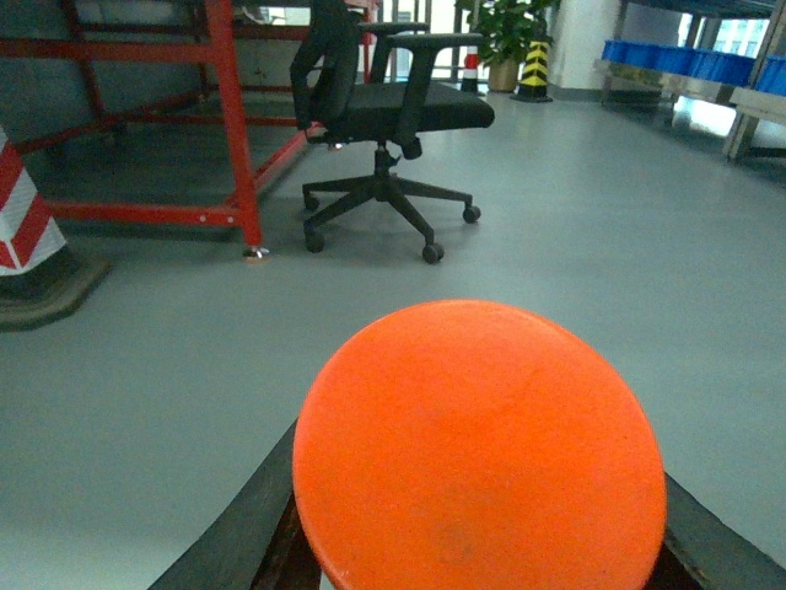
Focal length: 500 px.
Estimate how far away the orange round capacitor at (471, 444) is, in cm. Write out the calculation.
Actual size: about 4.8 cm
Edges: (294, 444), (657, 444)
Size in pixels = 657 - 294 = 363 px
Distance = focal length * actual size / size in pixels = 500 * 4.8 / 363 = 6.6 cm
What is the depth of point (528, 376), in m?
0.065
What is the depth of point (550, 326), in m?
0.070
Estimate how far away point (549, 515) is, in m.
0.060
